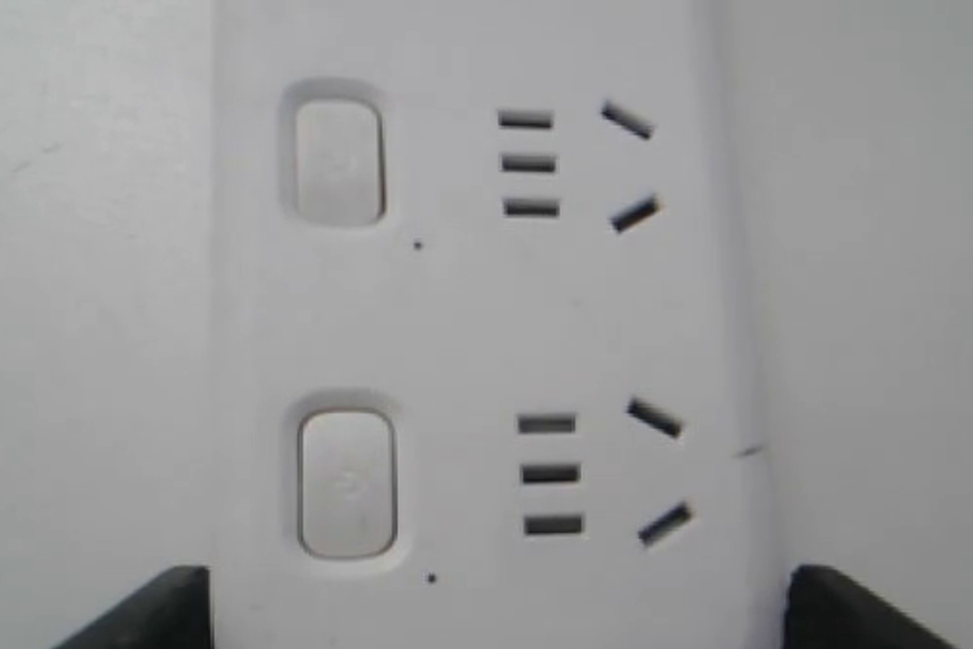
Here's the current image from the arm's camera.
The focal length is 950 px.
gripper aperture needed for the switch at (346, 445)? Report lengths in inches.
Maybe 0.4 inches.
I'd like the distance from the camera to the power strip at (495, 520). Report lengths in inches.
4.5 inches from the camera.
what length is the switch at (346, 445)
Report lengths in inches.
Estimated 0.7 inches.
